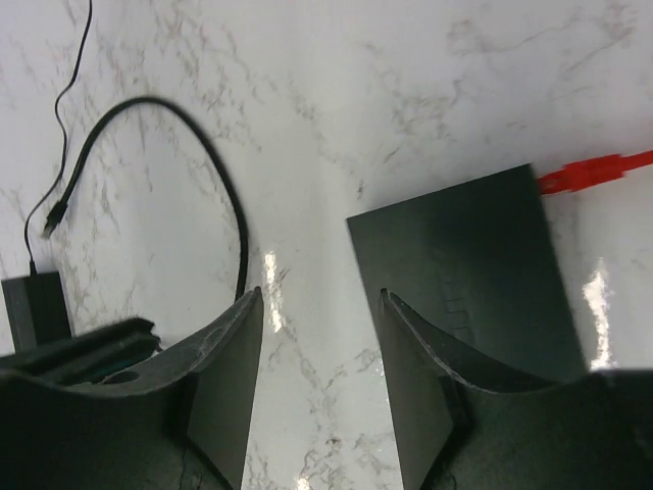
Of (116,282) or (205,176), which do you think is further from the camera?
(116,282)

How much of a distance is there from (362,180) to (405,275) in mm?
69

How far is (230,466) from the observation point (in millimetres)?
98

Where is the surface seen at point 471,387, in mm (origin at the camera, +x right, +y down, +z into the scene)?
(24, 23, 64)

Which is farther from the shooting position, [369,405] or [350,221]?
[369,405]

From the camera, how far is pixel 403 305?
0.416ft

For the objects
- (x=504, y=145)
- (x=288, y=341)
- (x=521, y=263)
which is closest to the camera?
(x=521, y=263)

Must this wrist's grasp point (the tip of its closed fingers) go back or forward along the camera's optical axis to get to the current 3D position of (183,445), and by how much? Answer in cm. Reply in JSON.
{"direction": "back", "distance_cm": 8.3}

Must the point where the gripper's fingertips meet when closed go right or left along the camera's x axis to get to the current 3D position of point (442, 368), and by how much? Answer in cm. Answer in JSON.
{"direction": "right", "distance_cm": 2.5}

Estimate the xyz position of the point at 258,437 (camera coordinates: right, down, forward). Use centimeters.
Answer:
(-5.4, 15.6, 32.4)

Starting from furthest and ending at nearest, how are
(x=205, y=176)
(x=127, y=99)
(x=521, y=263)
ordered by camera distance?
(x=127, y=99), (x=205, y=176), (x=521, y=263)

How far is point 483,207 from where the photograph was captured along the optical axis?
19.2 centimetres

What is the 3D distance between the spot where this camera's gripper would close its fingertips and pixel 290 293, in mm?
143

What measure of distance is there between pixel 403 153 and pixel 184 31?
0.682 ft

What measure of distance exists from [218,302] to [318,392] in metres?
0.109

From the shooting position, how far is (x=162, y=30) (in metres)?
0.322

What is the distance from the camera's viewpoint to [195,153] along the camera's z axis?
1.050 ft

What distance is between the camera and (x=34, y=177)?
1.494 ft

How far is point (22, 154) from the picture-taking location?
0.461 metres

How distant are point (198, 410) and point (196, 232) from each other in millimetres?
273

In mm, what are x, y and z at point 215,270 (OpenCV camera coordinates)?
(-89, 20, 325)

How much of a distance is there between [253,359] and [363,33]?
0.202 metres

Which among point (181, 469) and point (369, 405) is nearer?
point (181, 469)

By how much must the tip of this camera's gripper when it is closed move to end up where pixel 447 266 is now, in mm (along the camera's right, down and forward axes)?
(65, -10, 56)

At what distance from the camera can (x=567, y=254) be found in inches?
7.82

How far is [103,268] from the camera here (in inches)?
16.00

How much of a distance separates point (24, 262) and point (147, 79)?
316 mm
